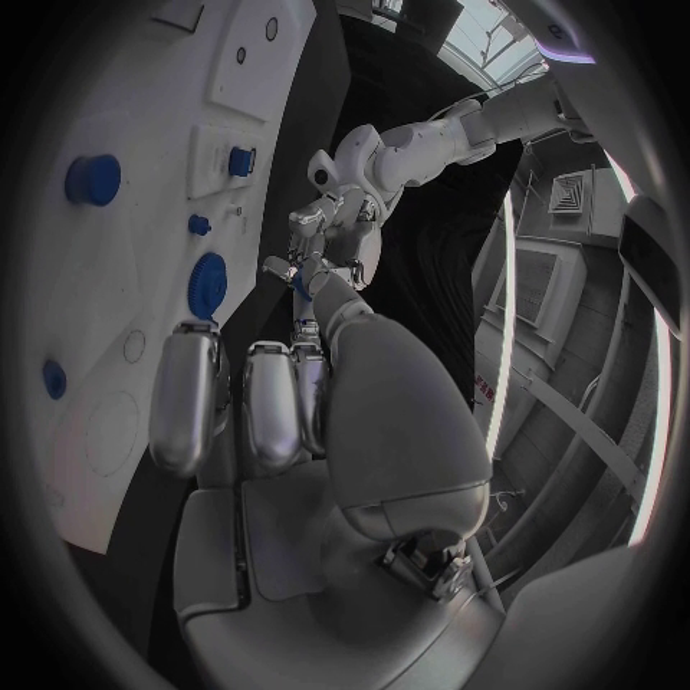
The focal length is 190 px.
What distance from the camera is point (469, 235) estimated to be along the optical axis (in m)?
1.19

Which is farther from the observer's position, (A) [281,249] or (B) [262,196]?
(A) [281,249]

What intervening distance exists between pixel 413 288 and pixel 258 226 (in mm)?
930

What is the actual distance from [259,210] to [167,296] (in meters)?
0.18

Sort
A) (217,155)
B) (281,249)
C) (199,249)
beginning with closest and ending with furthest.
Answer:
(217,155)
(199,249)
(281,249)

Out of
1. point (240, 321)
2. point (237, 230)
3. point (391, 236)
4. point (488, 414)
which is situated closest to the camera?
point (237, 230)

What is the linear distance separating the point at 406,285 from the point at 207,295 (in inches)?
39.03

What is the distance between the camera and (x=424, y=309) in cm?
103.5

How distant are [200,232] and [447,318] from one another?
1261 millimetres

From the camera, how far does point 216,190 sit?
0.14m

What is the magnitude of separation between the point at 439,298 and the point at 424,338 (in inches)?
10.63

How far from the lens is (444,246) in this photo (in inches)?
47.13

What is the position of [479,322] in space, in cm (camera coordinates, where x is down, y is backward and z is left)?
(-29.7, -277.7, -236.6)

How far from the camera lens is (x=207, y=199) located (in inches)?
5.45

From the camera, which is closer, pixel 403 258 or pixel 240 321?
pixel 240 321

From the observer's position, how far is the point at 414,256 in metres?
1.04

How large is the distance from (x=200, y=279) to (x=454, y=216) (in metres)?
1.41

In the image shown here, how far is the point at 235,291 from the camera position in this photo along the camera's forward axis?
0.874 ft

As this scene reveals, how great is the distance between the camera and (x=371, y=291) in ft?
3.05

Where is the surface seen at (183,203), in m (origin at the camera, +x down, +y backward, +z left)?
(-0.093, -0.112, 0.128)

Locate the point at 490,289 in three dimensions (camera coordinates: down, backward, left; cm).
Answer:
(-72.7, -258.0, -249.8)

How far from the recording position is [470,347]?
1.17 metres

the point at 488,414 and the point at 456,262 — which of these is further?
the point at 488,414
